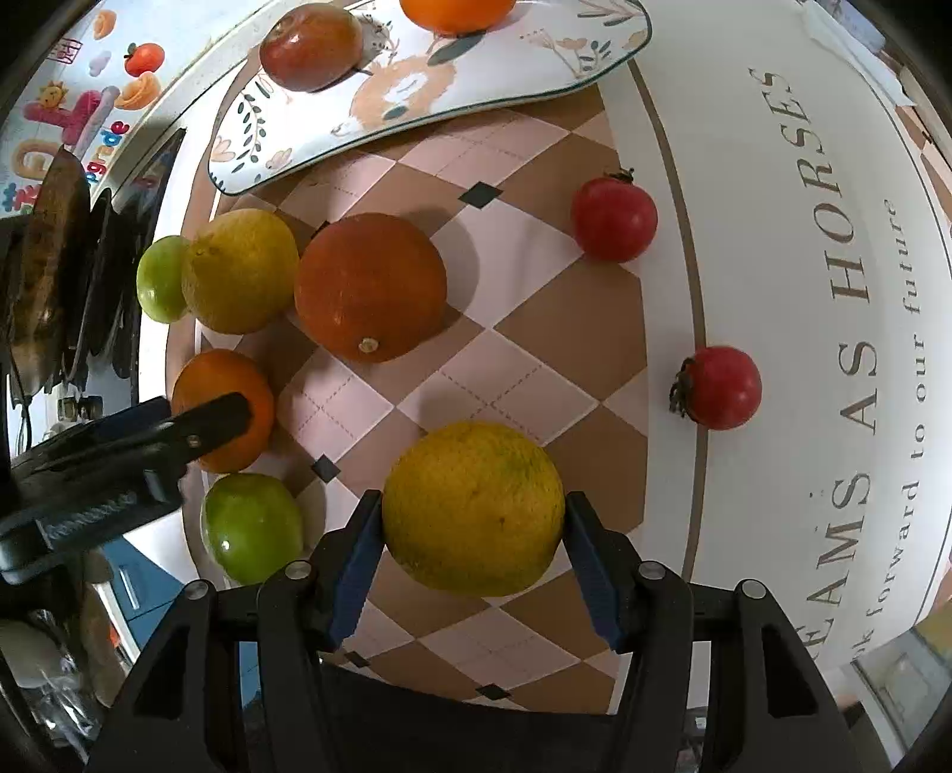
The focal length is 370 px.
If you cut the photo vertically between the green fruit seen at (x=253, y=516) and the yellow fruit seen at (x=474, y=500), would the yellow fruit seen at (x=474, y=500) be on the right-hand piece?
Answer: yes
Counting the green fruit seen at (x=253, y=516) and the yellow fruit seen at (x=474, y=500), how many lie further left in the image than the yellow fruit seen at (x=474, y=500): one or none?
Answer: one
